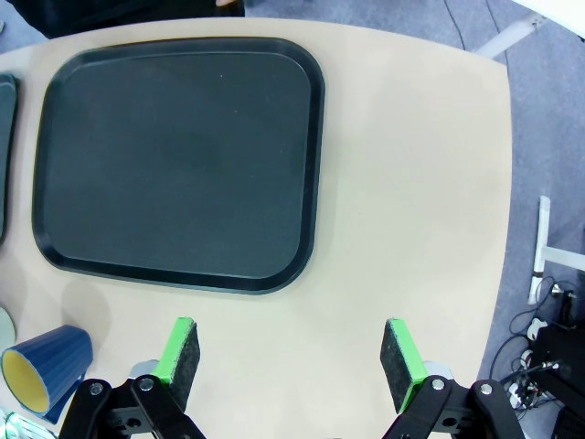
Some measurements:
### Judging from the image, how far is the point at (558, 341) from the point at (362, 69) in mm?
1414 millimetres

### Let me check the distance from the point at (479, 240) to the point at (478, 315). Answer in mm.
93 millimetres

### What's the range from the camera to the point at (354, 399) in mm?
362 millimetres

